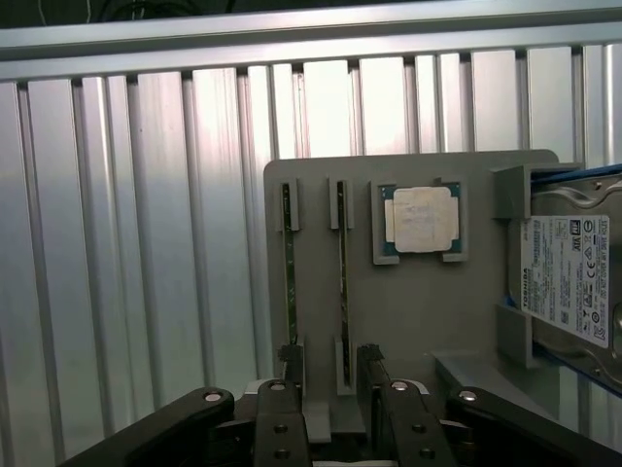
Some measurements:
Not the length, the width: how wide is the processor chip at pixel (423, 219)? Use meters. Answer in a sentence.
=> The real width of the processor chip at pixel (423, 219) is roughly 0.05 m.
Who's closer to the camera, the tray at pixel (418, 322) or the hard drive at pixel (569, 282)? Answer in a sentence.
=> Between the hard drive at pixel (569, 282) and the tray at pixel (418, 322), the nearer to the camera turns out to be the hard drive.
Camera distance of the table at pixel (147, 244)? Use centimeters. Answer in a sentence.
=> The table at pixel (147, 244) sits 28 cm from the camera.
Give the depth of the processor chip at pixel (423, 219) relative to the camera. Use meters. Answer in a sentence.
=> Along the camera's viewing axis, the processor chip at pixel (423, 219) is 0.25 m out.
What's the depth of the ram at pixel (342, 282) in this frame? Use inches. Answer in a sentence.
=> The distance from the camera to the ram at pixel (342, 282) is 10 in.
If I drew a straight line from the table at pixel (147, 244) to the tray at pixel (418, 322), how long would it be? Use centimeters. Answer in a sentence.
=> distance from the table at pixel (147, 244) to the tray at pixel (418, 322) is roughly 20 cm
